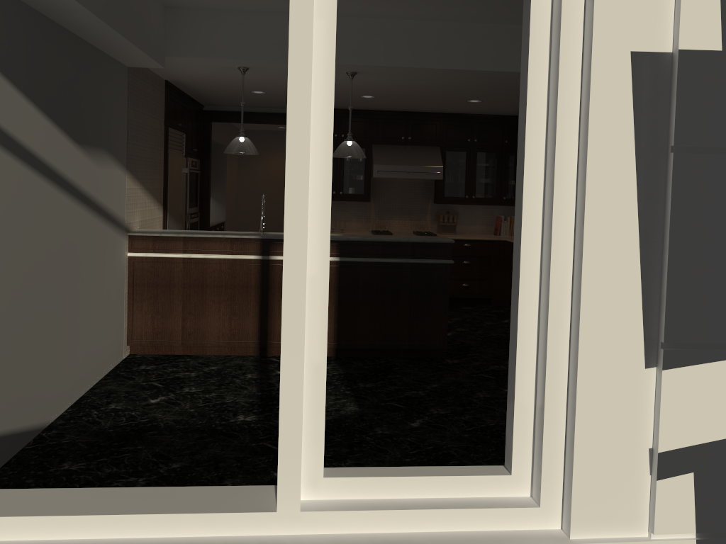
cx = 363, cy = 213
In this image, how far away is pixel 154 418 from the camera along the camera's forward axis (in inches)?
160

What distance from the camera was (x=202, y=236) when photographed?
5433 millimetres

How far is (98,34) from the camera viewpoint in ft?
13.5

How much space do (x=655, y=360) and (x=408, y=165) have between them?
21.8 feet

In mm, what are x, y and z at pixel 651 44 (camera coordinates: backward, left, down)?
(-1685, -776, -454)

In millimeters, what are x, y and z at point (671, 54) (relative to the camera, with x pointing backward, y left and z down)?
(-1693, -835, -430)

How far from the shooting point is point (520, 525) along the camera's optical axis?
1.76m

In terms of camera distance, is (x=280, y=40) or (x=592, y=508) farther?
(x=280, y=40)

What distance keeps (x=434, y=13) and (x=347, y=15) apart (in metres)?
0.74

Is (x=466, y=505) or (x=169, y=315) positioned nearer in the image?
(x=466, y=505)

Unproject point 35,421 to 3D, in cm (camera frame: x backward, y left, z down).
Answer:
(-370, 194, 124)

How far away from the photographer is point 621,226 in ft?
5.57

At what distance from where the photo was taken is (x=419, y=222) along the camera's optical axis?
8916mm

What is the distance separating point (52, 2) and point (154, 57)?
1.56 metres

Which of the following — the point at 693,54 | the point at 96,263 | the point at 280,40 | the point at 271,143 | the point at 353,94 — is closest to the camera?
the point at 693,54

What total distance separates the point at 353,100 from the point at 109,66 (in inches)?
132

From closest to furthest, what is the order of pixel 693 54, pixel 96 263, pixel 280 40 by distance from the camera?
pixel 693 54
pixel 96 263
pixel 280 40

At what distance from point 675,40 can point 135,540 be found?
1962 mm

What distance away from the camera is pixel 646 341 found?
5.65ft

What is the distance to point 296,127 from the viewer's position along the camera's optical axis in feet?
5.43

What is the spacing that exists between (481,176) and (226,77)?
12.9ft

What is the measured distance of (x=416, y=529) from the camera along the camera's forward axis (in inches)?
68.3

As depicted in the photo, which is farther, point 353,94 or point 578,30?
point 353,94
